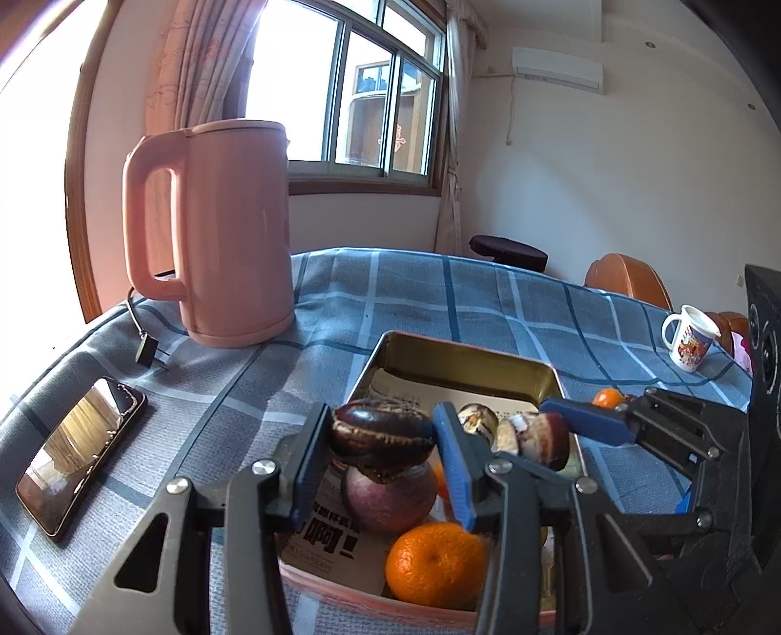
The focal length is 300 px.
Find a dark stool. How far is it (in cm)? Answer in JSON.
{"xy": [508, 252], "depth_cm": 188.1}
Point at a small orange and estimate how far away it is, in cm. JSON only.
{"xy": [438, 565], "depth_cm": 9.7}
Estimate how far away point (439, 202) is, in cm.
222.8
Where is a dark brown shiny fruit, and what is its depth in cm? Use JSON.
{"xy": [380, 437], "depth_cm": 9.8}
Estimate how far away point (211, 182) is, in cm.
21.2
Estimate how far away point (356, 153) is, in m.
1.451
